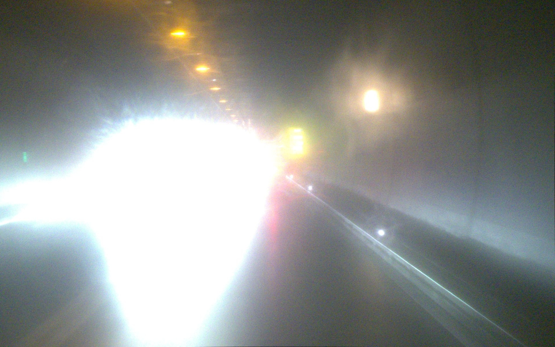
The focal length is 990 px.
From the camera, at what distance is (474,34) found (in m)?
15.6

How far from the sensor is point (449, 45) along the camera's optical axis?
1788 centimetres

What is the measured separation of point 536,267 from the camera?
1191 centimetres

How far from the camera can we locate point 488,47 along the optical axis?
14931 mm

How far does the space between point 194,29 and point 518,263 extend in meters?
16.1

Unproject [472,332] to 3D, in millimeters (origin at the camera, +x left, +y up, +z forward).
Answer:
(-1724, -1419, 8683)

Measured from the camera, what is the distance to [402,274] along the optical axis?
12912 mm

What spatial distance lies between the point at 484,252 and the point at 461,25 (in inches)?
162

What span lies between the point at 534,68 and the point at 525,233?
2.11 m

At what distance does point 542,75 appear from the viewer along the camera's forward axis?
12.4 m

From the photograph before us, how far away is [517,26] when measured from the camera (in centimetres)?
1322

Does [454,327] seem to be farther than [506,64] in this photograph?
No

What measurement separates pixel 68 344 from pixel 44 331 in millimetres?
636

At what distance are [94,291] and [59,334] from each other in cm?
257

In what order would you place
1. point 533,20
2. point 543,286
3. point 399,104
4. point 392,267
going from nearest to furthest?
1. point 543,286
2. point 533,20
3. point 392,267
4. point 399,104

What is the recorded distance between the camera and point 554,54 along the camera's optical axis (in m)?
11.3

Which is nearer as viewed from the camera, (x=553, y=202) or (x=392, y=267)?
(x=553, y=202)

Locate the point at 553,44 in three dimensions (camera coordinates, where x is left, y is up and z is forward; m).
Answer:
(-3.29, 1.47, 11.74)

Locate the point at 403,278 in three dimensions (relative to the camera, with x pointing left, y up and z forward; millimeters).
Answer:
(-1625, -1372, 12557)

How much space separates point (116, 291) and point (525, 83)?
19.6ft

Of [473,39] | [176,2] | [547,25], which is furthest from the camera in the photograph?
[176,2]

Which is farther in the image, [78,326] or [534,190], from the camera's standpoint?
[534,190]

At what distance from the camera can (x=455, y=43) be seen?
17164 millimetres
